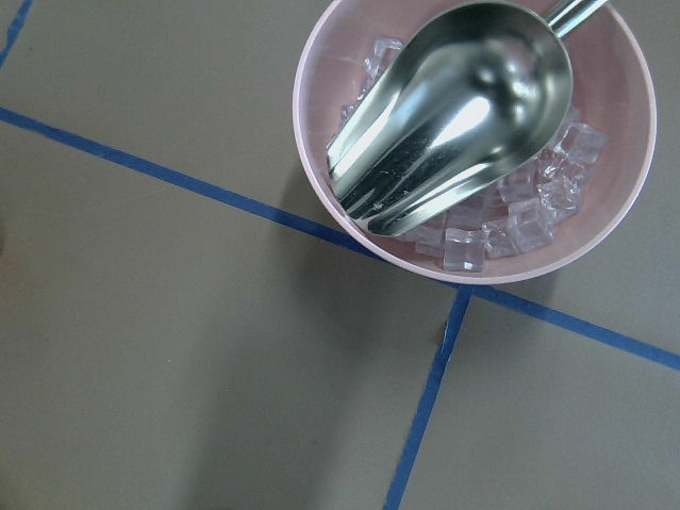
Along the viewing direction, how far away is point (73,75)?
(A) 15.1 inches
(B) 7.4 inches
(A) 15.1 inches
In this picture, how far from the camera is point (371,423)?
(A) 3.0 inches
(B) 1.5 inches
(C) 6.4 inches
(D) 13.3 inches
(D) 13.3 inches
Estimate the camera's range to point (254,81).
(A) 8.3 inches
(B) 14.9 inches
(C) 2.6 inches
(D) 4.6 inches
(B) 14.9 inches
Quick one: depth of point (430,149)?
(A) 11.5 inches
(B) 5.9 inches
(A) 11.5 inches
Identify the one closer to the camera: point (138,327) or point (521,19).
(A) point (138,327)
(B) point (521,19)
(B) point (521,19)
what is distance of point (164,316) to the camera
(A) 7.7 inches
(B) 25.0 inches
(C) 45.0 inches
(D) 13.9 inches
(D) 13.9 inches
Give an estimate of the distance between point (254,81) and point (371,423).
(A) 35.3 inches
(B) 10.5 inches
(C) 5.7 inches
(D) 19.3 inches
(B) 10.5 inches
